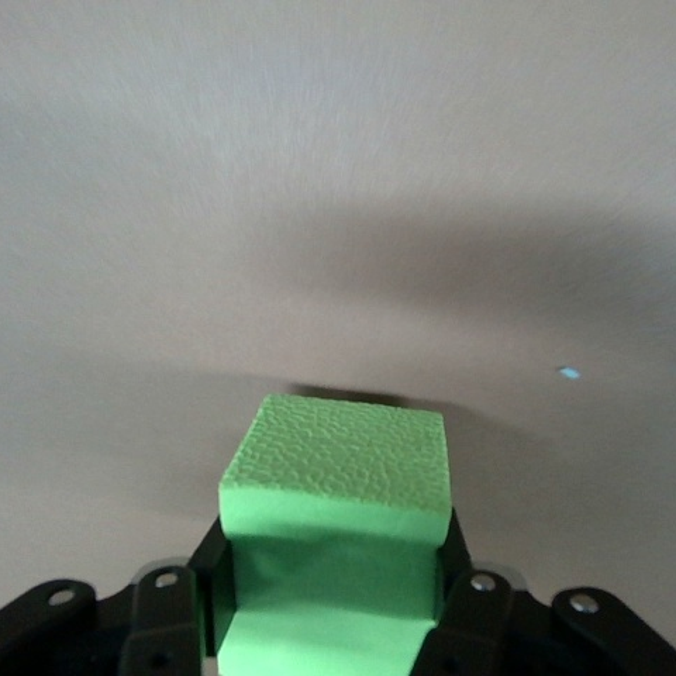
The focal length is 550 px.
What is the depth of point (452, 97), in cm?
17.1
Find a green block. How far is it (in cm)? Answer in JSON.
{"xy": [335, 486], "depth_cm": 14.0}
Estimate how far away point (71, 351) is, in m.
0.203
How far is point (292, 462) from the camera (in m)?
0.149
